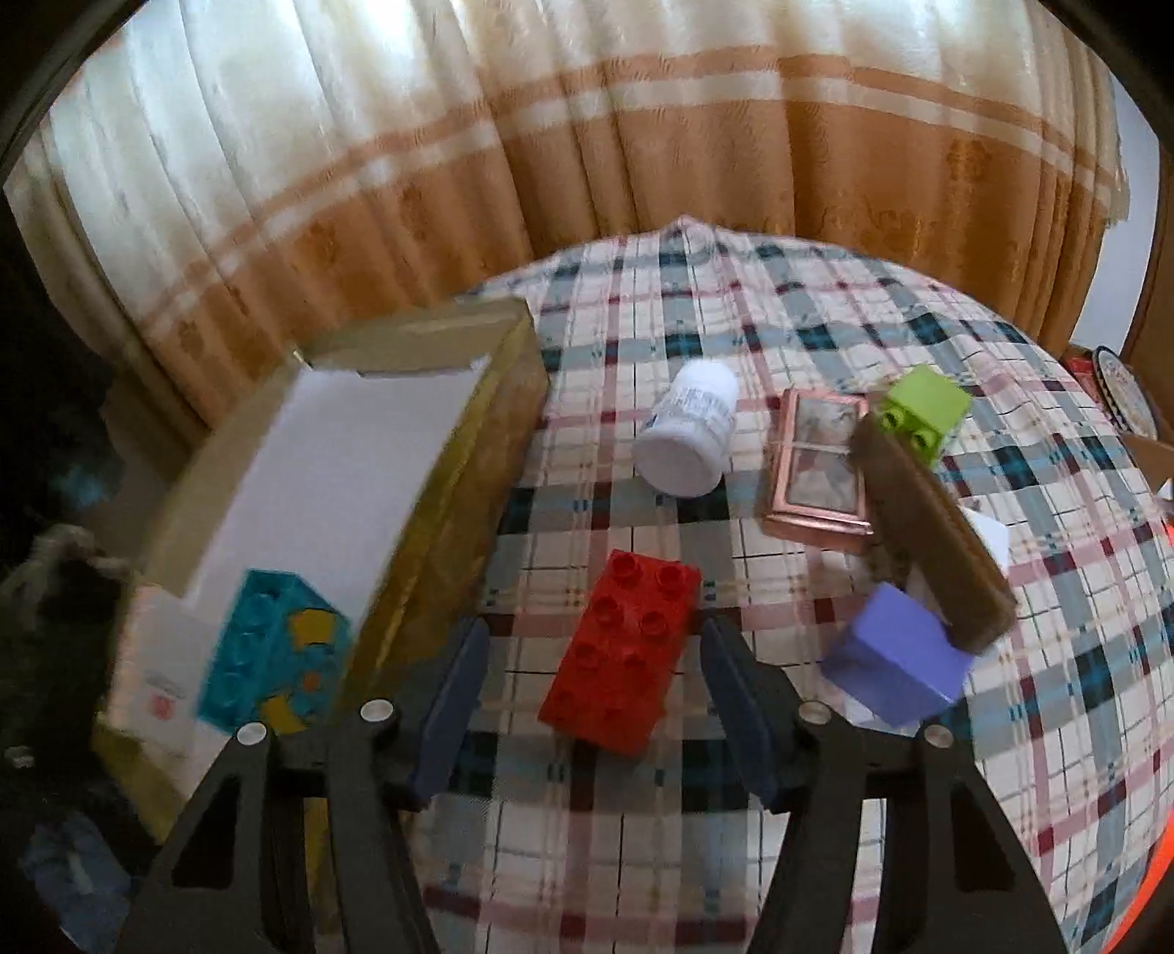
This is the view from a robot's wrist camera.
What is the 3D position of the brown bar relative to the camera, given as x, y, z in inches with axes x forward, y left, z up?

(4.0, -3.9, -0.3)

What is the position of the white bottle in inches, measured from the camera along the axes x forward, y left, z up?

(6.2, -1.4, 1.1)

